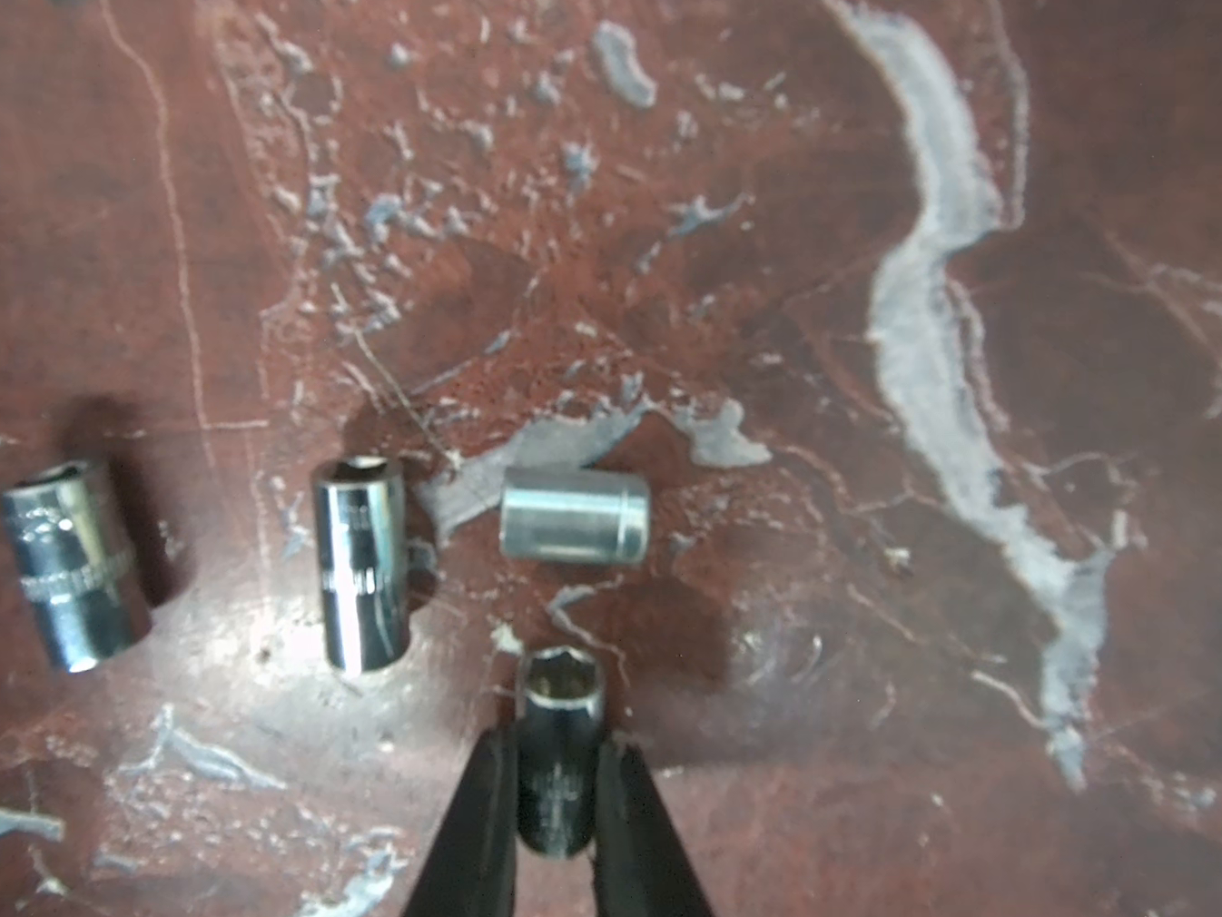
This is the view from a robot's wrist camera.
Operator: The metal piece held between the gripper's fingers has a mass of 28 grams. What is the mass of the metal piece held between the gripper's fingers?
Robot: The metal piece held between the gripper's fingers has a mass of 28 grams.
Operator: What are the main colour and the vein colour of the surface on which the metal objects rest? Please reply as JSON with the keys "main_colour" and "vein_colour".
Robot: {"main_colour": "reddish-brown", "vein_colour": "grey"}
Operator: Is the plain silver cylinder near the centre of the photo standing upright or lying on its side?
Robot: The plain silver cylinder is lying on its side.
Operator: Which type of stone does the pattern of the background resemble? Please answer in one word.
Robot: Marble
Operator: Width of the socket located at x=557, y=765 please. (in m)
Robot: 0.012 m
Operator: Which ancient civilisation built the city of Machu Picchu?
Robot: Machu Picchu was built by the Inca civilisation.
